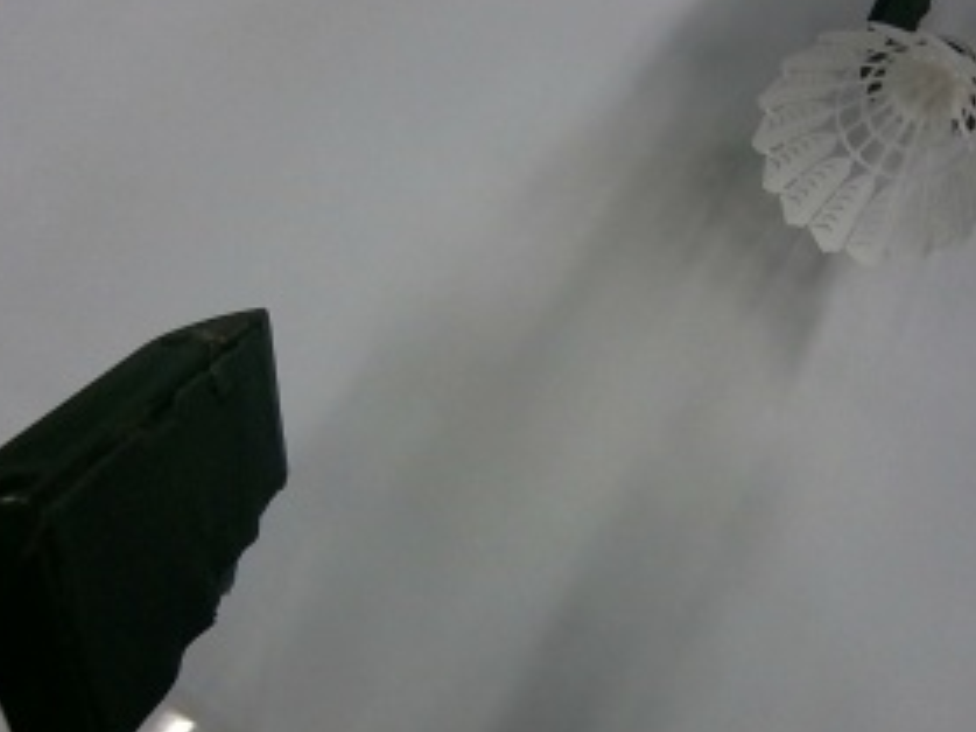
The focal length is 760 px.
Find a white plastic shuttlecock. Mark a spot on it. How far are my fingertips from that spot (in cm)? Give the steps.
Where the fingertips would meet: pixel (642, 366), depth ≈ 11.4 cm
White plastic shuttlecock: pixel (883, 131), depth ≈ 22.5 cm
Forward = object depth − fingertip depth = 22.5 − 11.4 = 11.1 cm
Right of the fingertips ≈ 8.1 cm
Down from the fingertips ≈ -6.2 cm
Total distance = √(forward² + right² + down²) = √(11.1² + 8.1² + (-6.2)²) = 15.1 cm
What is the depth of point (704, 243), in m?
0.268
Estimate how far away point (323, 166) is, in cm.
28.3
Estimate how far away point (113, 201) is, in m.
0.274
